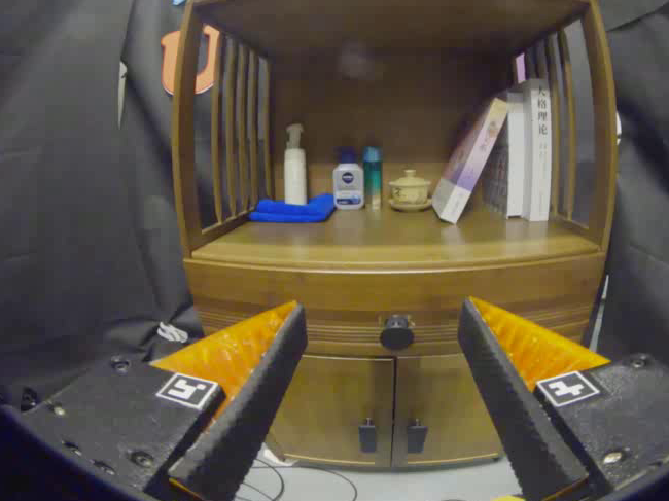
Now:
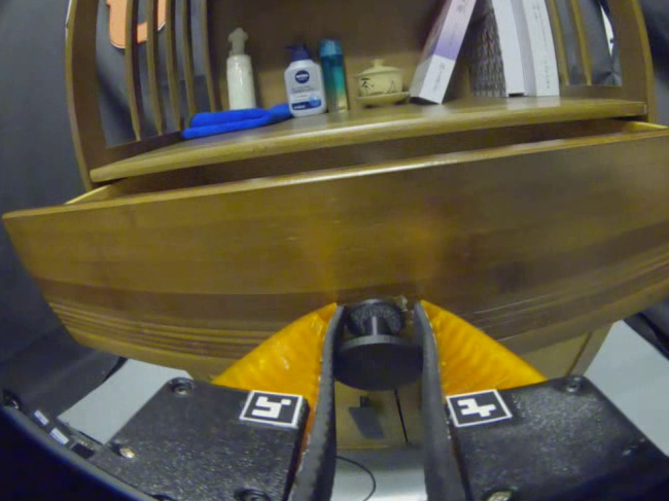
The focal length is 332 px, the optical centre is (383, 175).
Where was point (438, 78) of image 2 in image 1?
[457, 204]
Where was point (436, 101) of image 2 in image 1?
[453, 221]
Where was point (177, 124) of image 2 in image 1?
[245, 205]
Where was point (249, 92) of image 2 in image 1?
[302, 183]
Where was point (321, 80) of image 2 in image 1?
[362, 182]
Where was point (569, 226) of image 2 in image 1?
hidden
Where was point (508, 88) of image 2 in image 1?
[509, 212]
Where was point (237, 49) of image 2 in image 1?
[293, 142]
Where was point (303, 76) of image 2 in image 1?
[348, 177]
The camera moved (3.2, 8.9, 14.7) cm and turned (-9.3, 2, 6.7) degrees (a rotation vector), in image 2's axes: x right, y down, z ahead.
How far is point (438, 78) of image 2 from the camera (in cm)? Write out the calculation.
Match in image 1: (457, 204)
Lens distortion: too large to triangulate
Depth ≈ 38.6 cm
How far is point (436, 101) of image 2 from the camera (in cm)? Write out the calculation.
Match in image 1: (453, 221)
Lens distortion: too large to triangulate
Depth ≈ 39.2 cm
